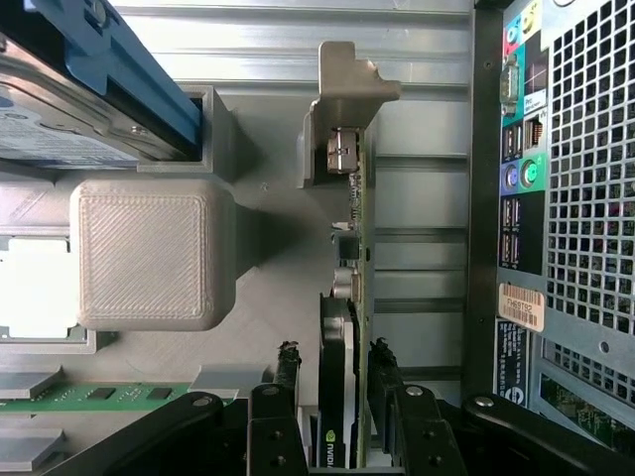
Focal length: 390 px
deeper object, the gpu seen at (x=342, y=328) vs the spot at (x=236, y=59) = spot at (x=236, y=59)
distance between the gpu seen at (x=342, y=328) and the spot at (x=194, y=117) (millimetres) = 106
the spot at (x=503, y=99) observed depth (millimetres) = 192
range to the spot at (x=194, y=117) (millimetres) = 164
